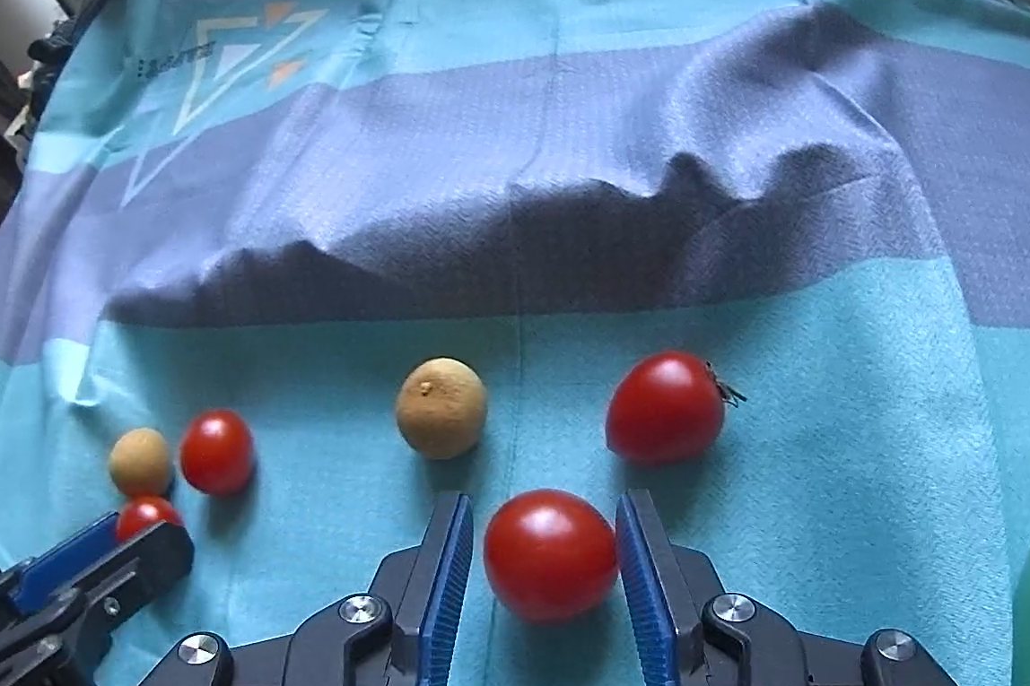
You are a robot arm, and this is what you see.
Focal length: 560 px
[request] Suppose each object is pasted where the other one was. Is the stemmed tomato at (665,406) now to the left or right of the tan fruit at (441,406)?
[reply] left
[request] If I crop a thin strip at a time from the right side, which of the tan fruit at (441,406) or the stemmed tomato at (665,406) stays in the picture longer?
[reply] the tan fruit
